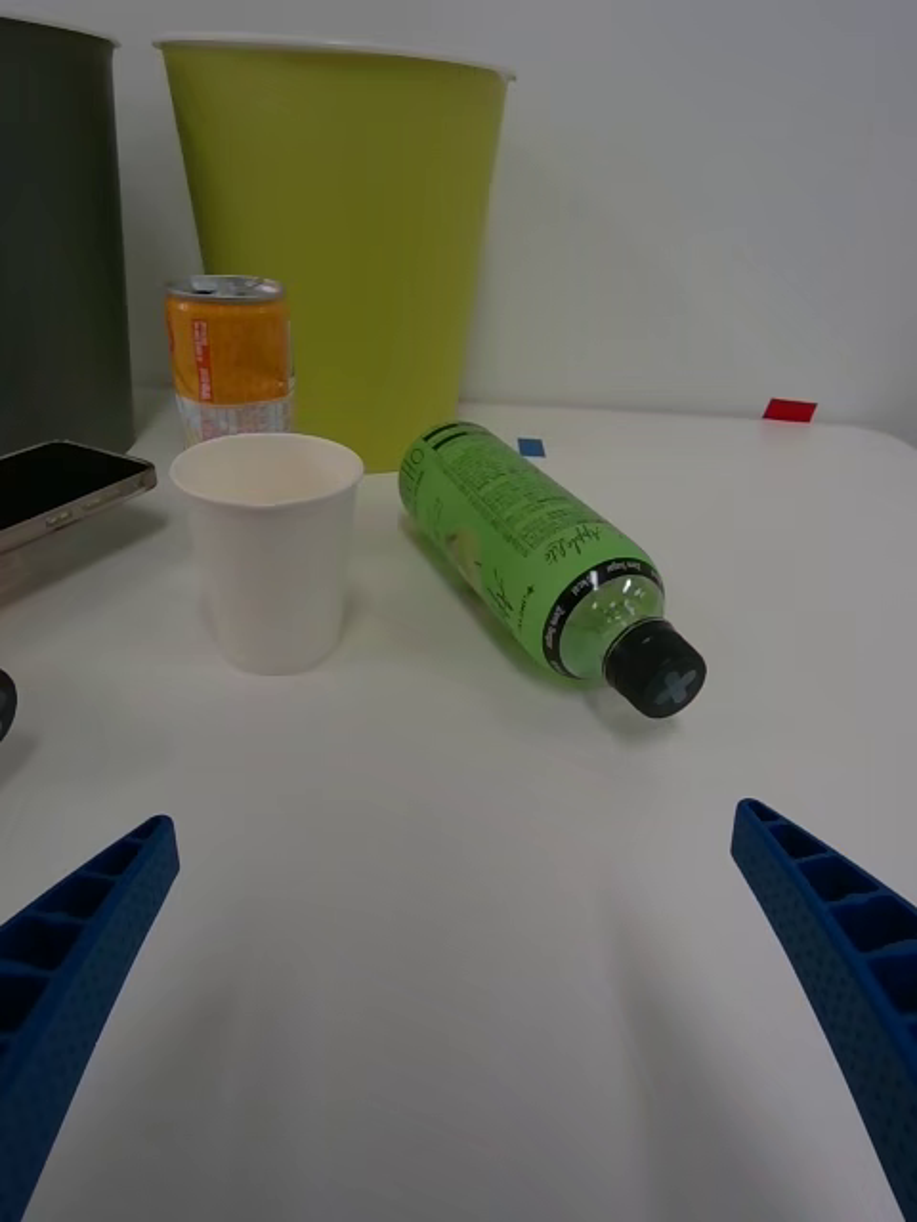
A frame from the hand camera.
**Question:** Nudge the green-label bottle at pixel (568, 587) a little leftward in the picture: are the can at pixel (230, 354) and the green-label bottle at pixel (568, 587) then closer together or further apart? Answer in JSON.
**Answer:** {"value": "closer together"}

**Question:** To get the can at pixel (230, 354) more centred, should the arm rotate the camera a bit left? Answer in JSON.
**Answer:** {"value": "yes"}

**Question:** Moving a pointer leftward across the image, is the white paper cup at pixel (272, 537) reached after the green-label bottle at pixel (568, 587)? Answer in JSON.
**Answer:** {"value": "yes"}

